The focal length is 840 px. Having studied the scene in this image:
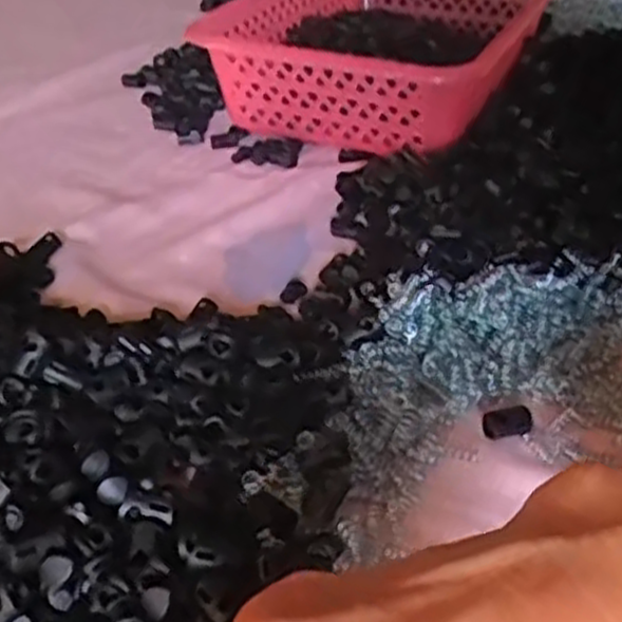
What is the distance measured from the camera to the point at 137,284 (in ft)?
1.546

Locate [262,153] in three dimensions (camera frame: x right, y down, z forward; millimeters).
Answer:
(-34, -109, 587)

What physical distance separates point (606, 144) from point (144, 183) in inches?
12.25

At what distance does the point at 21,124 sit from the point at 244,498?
439mm

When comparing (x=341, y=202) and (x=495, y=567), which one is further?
(x=341, y=202)

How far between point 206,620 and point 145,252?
26.4 cm

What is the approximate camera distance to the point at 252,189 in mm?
555

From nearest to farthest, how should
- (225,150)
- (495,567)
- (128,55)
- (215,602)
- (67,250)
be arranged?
1. (495,567)
2. (215,602)
3. (67,250)
4. (225,150)
5. (128,55)

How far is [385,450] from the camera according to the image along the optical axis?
1.151 ft

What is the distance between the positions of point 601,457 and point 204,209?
0.294 m

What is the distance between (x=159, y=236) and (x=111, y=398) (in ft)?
0.574

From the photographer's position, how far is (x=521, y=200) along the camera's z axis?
0.493 meters

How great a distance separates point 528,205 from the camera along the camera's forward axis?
1.597 feet

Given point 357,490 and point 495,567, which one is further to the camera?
point 357,490

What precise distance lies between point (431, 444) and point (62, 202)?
30.9 centimetres

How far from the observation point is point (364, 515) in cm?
32.5

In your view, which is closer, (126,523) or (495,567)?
(495,567)

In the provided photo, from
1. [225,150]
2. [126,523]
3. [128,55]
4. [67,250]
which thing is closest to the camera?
[126,523]

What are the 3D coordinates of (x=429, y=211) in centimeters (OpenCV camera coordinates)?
(6.9, -5.8, 48.8)

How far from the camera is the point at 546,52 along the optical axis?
2.067 ft

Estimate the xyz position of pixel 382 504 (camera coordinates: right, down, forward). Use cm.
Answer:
(2.8, 7.6, 33.0)

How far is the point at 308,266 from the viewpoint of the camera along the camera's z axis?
48.0 cm

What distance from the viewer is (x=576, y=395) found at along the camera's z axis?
381 mm
